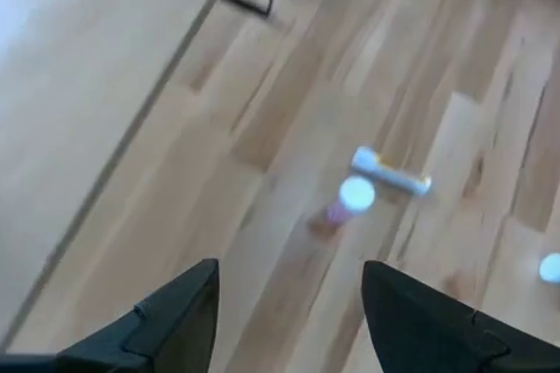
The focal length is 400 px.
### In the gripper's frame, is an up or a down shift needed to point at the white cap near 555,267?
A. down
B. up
A.

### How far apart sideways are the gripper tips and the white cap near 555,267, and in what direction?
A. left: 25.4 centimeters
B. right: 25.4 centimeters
B.

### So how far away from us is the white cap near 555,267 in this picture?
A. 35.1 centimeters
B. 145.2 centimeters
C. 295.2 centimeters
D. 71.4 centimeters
A.

